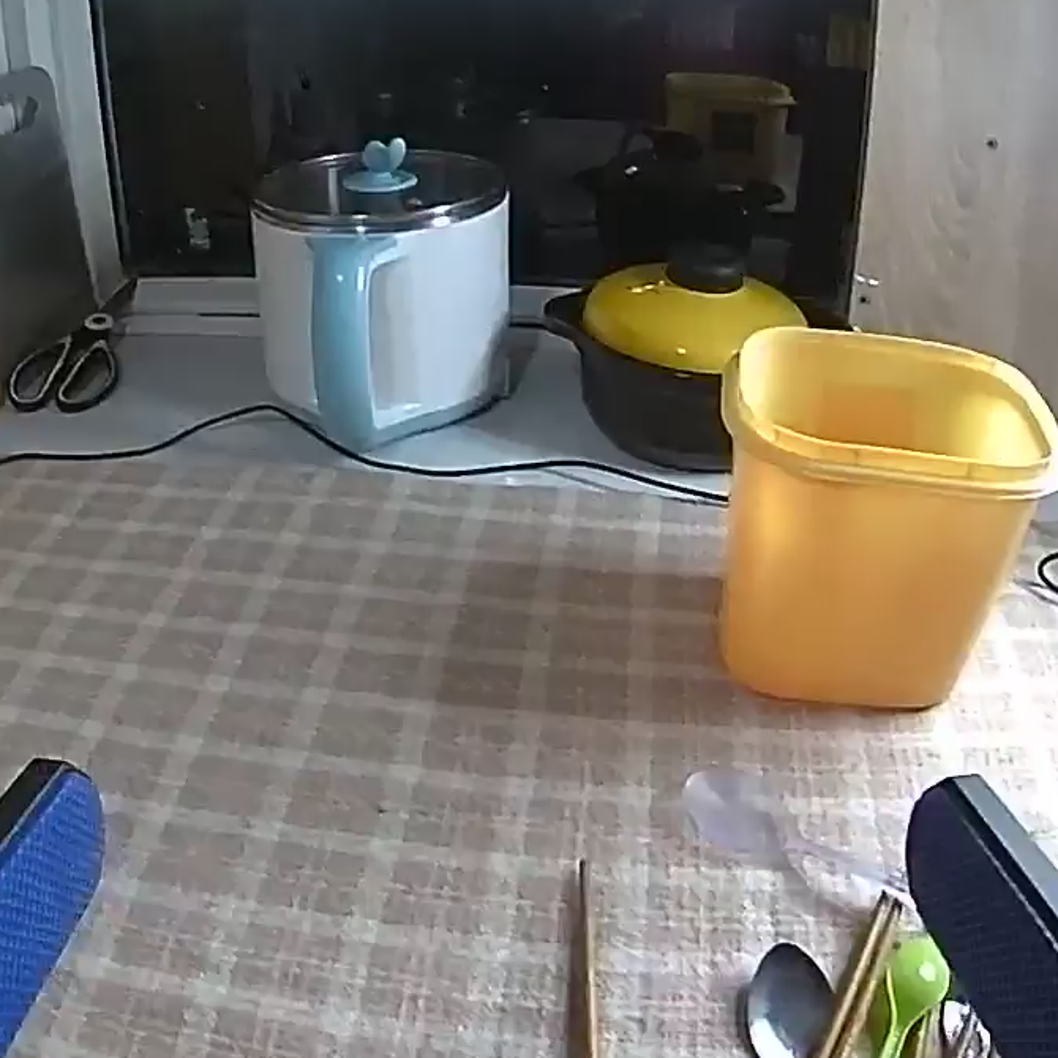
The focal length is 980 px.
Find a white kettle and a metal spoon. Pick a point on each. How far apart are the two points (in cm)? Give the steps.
White kettle: at (381, 255), depth ≈ 53.6 cm
Metal spoon: at (785, 1009), depth ≈ 29.5 cm
Offset across the image ≈ 35.6 cm
Depth offset = 53.6 − 29.5 = 24.1 cm
Distance = √(offset across the image² + depth offset²) = √(35.6² + 24.1²) = 43.0 cm
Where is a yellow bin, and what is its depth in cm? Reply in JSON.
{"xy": [899, 468], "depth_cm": 33.6}
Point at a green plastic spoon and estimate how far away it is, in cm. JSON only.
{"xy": [916, 975], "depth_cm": 29.1}
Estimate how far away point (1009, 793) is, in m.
0.37
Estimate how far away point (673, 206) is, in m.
0.73
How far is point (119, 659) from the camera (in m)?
0.44
